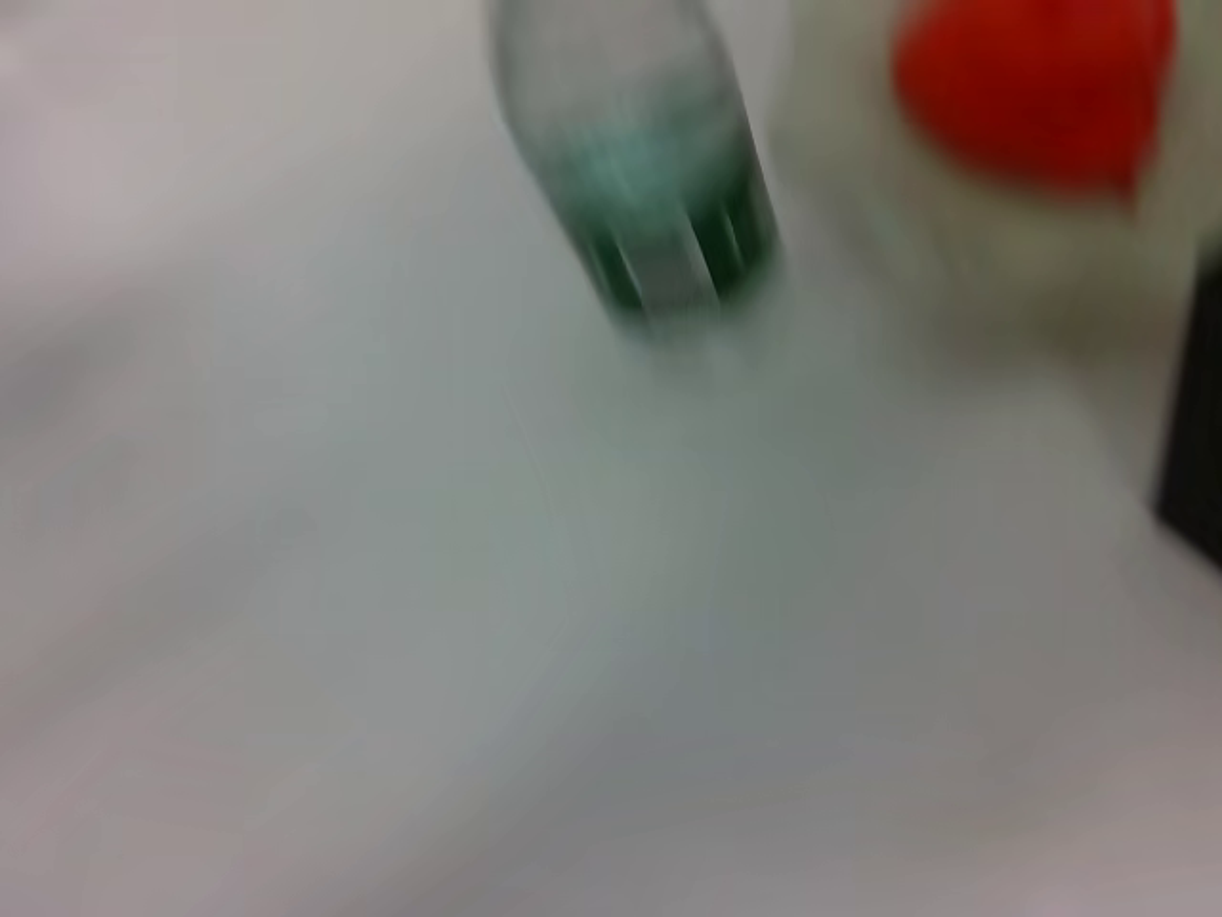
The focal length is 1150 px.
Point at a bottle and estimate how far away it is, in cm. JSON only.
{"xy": [621, 100], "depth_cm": 28.8}
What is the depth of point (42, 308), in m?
0.47
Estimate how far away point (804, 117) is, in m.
0.41
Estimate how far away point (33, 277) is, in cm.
48.7
